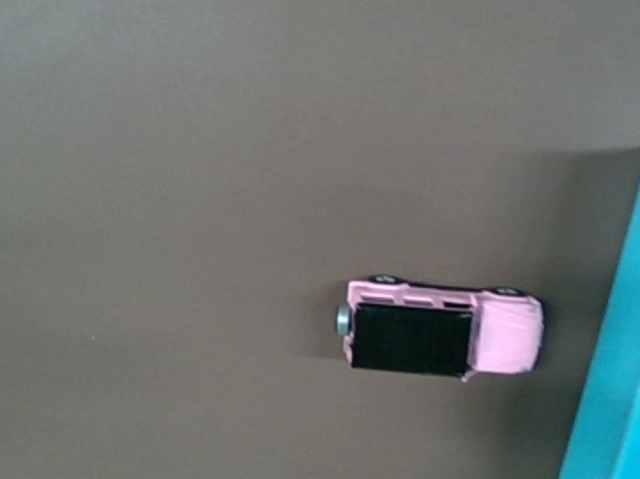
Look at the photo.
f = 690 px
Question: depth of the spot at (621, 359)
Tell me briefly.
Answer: Roughly 357 millimeters from the viewpoint.

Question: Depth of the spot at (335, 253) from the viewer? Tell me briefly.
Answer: The depth is 421 millimeters.

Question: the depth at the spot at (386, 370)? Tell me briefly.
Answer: The depth is 394 millimeters.

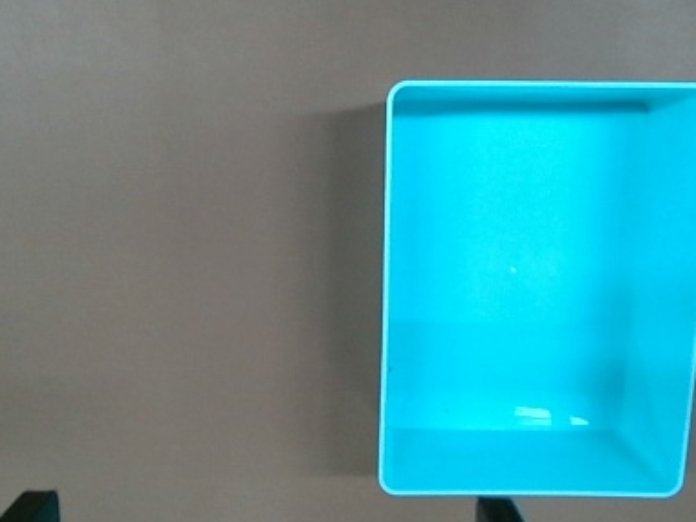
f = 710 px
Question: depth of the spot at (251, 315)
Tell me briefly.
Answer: Roughly 616 millimeters from the viewpoint.

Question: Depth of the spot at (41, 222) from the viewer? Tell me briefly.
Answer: The depth is 596 millimeters.

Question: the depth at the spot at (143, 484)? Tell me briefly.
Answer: The depth is 644 millimeters.

